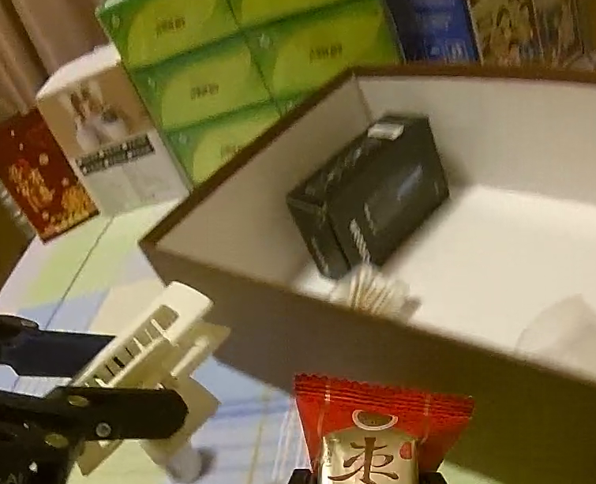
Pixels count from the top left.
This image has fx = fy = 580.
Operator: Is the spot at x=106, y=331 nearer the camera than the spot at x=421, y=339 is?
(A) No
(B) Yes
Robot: A
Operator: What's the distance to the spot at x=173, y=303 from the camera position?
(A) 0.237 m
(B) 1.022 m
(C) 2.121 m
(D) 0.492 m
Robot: A
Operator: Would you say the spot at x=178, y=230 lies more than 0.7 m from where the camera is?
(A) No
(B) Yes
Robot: A
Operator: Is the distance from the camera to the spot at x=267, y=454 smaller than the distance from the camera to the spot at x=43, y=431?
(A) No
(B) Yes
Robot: A
